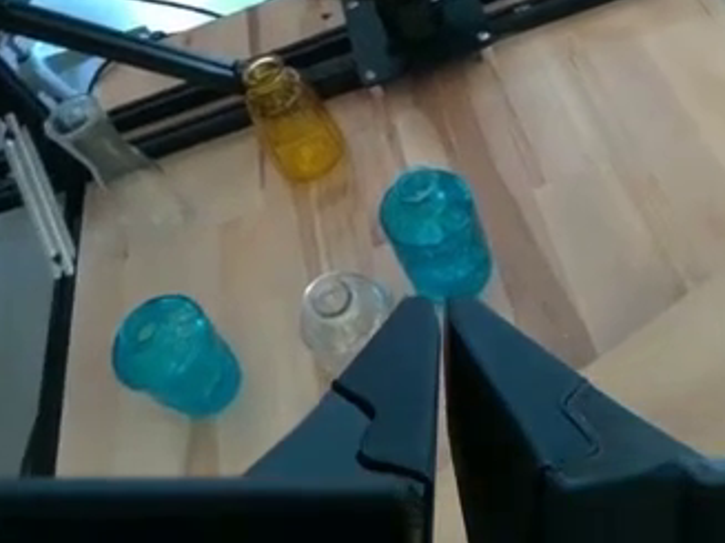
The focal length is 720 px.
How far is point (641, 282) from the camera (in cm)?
49.0
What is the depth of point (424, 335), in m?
0.087
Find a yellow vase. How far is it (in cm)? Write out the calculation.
Pixel: (293, 123)
Opposite edges: (251, 62), (325, 172)
Apparent span = √((325 - 251)² + (172 - 62)²) = 133 px
Real span ≈ 11.3 cm
Depth = focal length × real span / apparent span = 720 × 11.3 / 133 = 61.2 cm
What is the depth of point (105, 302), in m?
0.621
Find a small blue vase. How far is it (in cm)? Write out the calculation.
Pixel: (174, 360)
Opposite edges: (159, 399), (201, 311)
Apparent span = √((201 - 159)² + (399 - 311)²) = 98 px
Real span ≈ 6.4 cm
Depth = focal length × real span / apparent span = 720 × 6.4 / 98 = 47.0 cm
